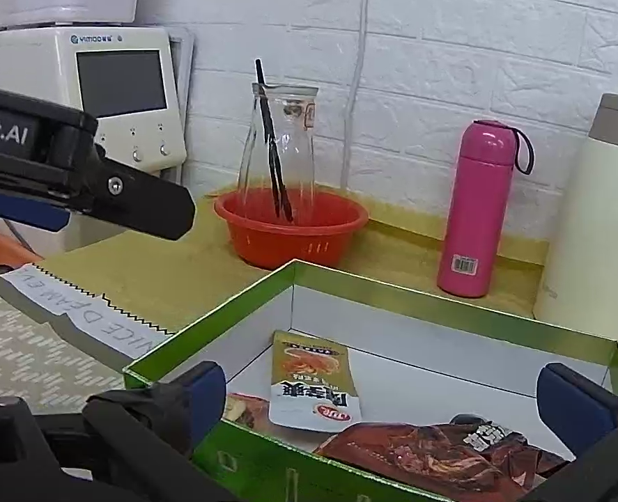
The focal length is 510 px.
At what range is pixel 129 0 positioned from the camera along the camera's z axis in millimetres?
714

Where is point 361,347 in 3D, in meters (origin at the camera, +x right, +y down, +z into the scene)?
(0.045, 0.083, 0.442)

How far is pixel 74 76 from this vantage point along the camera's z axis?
0.628 meters

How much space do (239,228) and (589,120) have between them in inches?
16.88

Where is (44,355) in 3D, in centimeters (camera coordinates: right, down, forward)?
(-22.6, 8.7, 39.1)

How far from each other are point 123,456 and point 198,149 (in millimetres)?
803

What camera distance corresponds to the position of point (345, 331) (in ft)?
1.461

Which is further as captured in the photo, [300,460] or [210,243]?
[210,243]

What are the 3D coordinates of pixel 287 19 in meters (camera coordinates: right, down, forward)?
(-0.039, -0.331, 0.693)

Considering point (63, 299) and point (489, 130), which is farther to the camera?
point (489, 130)

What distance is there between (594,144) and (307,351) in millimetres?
346

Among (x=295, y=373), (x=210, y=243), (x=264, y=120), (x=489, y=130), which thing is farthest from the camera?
(x=210, y=243)

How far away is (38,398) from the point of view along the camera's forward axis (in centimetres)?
34.0

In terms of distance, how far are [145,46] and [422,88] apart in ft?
1.407

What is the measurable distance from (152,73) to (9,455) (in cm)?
76.6

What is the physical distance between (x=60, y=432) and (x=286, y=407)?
0.862 ft

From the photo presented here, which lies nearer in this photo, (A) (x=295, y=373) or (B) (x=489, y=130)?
(A) (x=295, y=373)

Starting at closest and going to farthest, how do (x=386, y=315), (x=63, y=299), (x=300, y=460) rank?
(x=300, y=460) < (x=386, y=315) < (x=63, y=299)

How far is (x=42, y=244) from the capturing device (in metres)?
0.736

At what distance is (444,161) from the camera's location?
63.5 centimetres

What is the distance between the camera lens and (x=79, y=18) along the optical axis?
25.41 inches

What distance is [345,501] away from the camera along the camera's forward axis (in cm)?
22.5

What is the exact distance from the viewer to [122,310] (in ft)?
1.578
